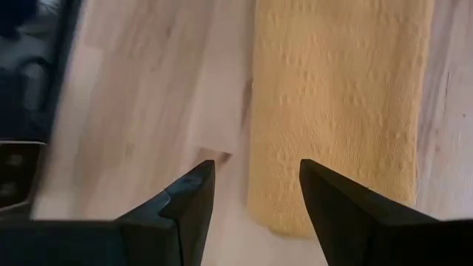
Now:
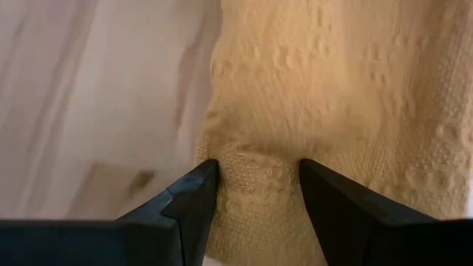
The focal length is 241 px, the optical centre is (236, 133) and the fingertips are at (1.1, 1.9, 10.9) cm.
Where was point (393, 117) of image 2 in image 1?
[368, 126]
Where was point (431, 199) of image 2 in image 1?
[394, 177]
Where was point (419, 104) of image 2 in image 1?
[385, 118]
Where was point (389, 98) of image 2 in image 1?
[364, 114]
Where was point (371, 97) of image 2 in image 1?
[351, 113]
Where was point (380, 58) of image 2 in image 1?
[357, 87]
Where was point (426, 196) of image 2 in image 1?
[391, 175]
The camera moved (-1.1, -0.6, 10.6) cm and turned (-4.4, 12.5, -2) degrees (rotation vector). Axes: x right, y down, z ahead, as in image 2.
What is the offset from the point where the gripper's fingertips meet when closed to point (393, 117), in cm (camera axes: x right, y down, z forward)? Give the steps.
Match in image 1: (368, 126)
Lens distortion: small
Corrected for the turn = (368, 126) rotated by (4.4, -12.5, 2) degrees = (307, 112)
Shift in x = 307 - 393 = -86 px
Pixels from centre = 307 - 236 = 71 px
Depth = (focal length · move right - pixels from centre · move ahead) / shift = (241 · (-1.1) - 71 · 10.6) / (-86) = (-265.1 - 752.6) / (-86) = -1017.7 / (-86) = 11.8 cm
Right of the camera = (x - centre x) · depth / focal length = (393 - 236) · 11.8 / 241 = 7.7 cm
Down from the camera = (y - centre y) · depth / focal length = (117 - 133) · 11.8 / 241 = -0.8 cm
Offset = (right, down, depth) - fingertips = (7.7, -0.8, 11.8) - (1.1, 1.9, 10.9) = (6.6, -2.7, 0.9) cm
Is that point where the fingertips would close? no
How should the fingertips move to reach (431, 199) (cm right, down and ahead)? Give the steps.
Match in image 1: (394, 177)
Lens distortion: small
Corrected for the turn = (394, 177) rotated by (4.4, -12.5, 2) degrees = (325, 158)
Shift in x = 325 - 431 = -106 px
Pixels from centre = 325 - 236 = 89 px
Depth = (focal length · move right - pixels from centre · move ahead) / shift = (241 · (-1.1) - 89 · 10.6) / (-106) = (-265.1 - 943.4) / (-106) = -1208.5 / (-106) = 11.4 cm
Right of the camera ≈ 9.4 cm
Down from the camera ≈ 3.2 cm
Offset = (right, down, depth) - fingertips = (9.4, 3.2, 11.4) - (1.1, 1.9, 10.9) = (8.3, 1.3, 0.5) cm
Is that point where the fingertips would close? no
